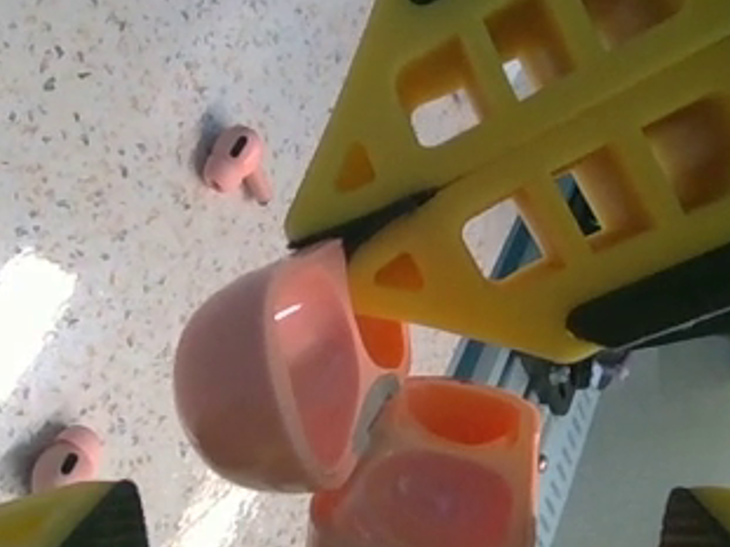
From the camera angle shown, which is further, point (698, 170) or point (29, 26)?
point (29, 26)

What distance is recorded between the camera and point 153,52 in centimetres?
27.6

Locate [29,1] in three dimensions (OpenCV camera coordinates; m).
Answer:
(-0.089, -0.072, 0.239)

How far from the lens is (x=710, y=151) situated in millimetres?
99

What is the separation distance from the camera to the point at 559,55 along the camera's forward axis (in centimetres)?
10.0

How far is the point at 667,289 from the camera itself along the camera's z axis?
97 millimetres

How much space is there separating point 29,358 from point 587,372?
386mm

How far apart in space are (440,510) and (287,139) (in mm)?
246

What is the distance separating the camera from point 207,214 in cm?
29.9

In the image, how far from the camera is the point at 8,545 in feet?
0.26

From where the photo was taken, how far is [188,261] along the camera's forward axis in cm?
29.3

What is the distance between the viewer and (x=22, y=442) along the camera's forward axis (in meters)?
0.25

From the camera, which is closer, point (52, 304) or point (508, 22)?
point (508, 22)

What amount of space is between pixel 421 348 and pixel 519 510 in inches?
12.32

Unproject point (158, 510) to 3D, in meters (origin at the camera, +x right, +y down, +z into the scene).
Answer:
(-0.063, 0.072, 0.288)

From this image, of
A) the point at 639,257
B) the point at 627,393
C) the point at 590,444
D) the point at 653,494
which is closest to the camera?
the point at 639,257

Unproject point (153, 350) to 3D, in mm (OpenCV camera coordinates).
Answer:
(-64, 23, 282)

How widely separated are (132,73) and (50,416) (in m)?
0.10

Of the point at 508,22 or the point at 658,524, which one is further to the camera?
the point at 658,524

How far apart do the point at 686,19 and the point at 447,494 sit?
0.181ft

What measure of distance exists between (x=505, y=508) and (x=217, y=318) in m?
0.04

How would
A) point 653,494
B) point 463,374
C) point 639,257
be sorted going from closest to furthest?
1. point 639,257
2. point 463,374
3. point 653,494

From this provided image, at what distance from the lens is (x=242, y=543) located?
1.050 feet
